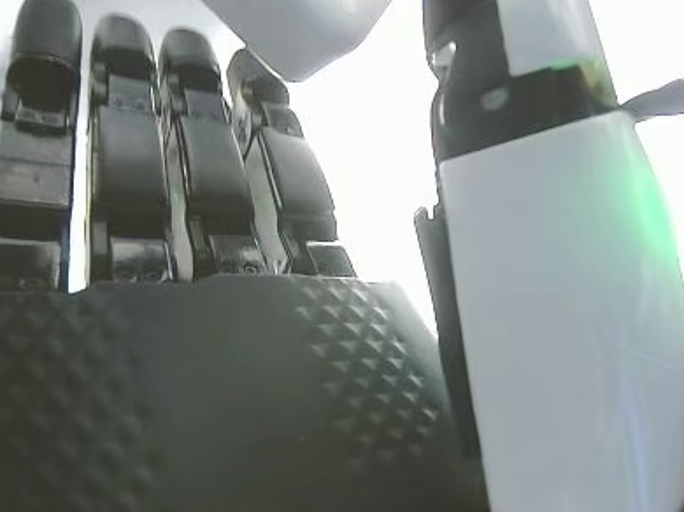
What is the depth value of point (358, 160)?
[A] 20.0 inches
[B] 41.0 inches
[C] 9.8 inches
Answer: A
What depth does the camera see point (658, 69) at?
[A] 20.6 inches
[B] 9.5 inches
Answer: A
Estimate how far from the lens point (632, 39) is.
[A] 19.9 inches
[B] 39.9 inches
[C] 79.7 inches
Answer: A
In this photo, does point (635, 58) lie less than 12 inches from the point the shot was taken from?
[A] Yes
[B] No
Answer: B
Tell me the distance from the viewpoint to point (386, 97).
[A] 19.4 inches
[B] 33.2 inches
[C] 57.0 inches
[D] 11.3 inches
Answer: A
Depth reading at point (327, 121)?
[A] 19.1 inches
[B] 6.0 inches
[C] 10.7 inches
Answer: A
